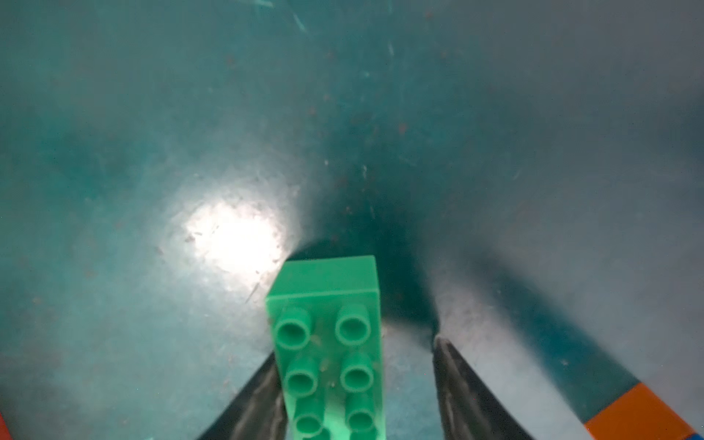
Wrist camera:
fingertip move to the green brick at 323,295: Left 1 centimetre / up 4 centimetres / back 1 centimetre.
